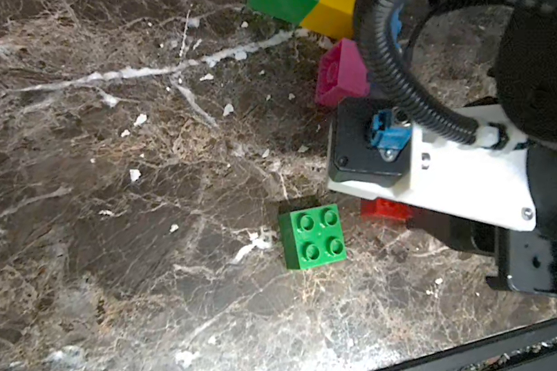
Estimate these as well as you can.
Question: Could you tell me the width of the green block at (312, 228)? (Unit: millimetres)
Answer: About 36 mm

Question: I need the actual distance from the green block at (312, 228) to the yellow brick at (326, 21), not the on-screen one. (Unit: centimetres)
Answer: About 13.1 cm

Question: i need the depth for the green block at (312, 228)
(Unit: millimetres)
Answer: About 272 mm

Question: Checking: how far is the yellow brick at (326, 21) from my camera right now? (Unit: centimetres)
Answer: About 30.9 cm

